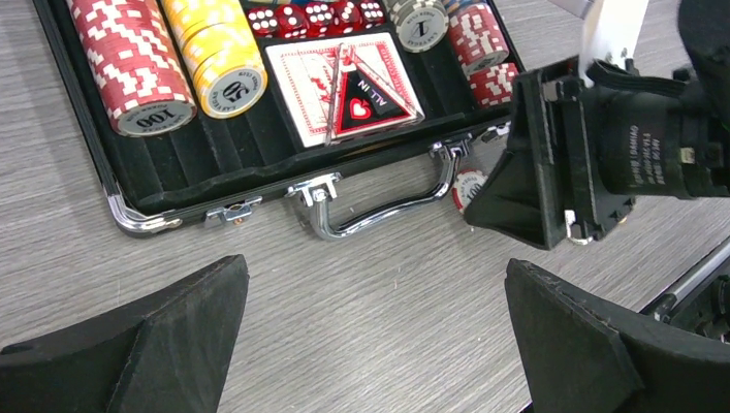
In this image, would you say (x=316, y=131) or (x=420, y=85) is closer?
(x=316, y=131)

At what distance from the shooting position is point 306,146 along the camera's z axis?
0.260 m

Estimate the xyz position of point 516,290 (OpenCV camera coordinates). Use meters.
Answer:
(0.047, 0.026, 0.135)

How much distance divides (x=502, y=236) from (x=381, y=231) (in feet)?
0.337

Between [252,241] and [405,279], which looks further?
[405,279]

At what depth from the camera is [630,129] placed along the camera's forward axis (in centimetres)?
21.2

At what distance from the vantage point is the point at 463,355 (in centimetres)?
29.3

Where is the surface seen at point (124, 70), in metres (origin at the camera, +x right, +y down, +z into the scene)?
(-0.110, -0.062, 0.208)

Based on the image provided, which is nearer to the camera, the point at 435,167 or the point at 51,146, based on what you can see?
the point at 51,146

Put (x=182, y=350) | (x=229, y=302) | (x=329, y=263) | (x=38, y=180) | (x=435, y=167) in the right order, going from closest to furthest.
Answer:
(x=182, y=350)
(x=229, y=302)
(x=38, y=180)
(x=329, y=263)
(x=435, y=167)

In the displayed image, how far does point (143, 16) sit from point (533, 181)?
0.223m

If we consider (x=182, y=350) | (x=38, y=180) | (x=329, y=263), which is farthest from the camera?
(x=329, y=263)

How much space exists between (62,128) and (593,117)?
0.885ft

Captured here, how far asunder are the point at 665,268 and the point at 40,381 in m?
0.480

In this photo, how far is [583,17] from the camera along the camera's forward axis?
0.216 metres

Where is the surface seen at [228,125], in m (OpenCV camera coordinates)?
(-0.078, -0.046, 0.260)

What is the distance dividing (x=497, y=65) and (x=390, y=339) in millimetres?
204

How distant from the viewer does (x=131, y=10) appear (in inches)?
8.49

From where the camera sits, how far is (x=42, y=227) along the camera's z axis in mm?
218

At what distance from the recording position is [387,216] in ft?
0.947

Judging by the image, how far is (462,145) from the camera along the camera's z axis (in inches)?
11.76

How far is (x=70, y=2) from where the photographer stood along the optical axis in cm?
21.6

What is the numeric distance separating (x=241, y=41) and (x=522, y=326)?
19.6 centimetres
